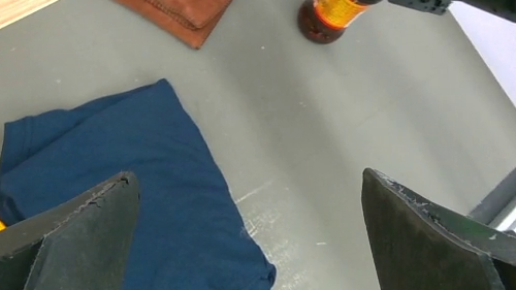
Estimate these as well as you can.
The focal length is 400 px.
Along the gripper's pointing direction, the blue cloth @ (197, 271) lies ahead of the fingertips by 49 mm.
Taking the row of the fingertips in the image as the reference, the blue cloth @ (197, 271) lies below it.
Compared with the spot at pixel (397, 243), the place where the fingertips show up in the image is higher.
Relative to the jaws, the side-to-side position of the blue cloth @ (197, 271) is 43 mm to the left.
